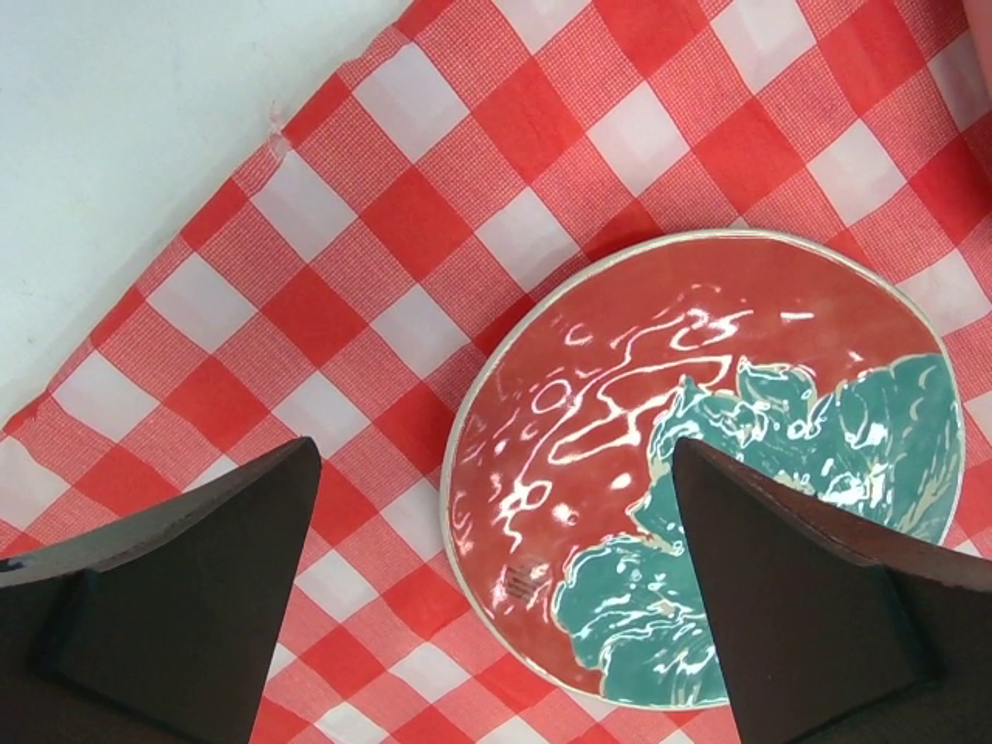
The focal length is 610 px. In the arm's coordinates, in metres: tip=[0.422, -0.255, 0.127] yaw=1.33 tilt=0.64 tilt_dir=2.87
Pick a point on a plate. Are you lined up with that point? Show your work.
Plate: at (620, 403)
Spot straight below the gripper: (489, 372)
Offset right in the picture ≈ 0.055 m
Offset up in the picture ≈ -0.017 m
Picture right, in the arm's axes = (cos(yaw), sin(yaw)) = (cos(1.33), sin(1.33)) = (0.238, 0.971)
Picture up, in the arm's axes = (-sin(yaw), cos(yaw)) = (-0.971, 0.238)
Move = offset right × picture right + offset up × picture up = 0.055 × (0.238, 0.971) + (-0.017) × (-0.971, 0.238) = (0.030, 0.049) m
Goal = tip + move = (0.422, -0.255) + (0.030, 0.049) = (0.452, -0.206) m
Length of the move = √(0.030² + 0.049²) = 0.057 m
Lined up (within 0.02 m)? 0.057 ≥ 0.02, so no
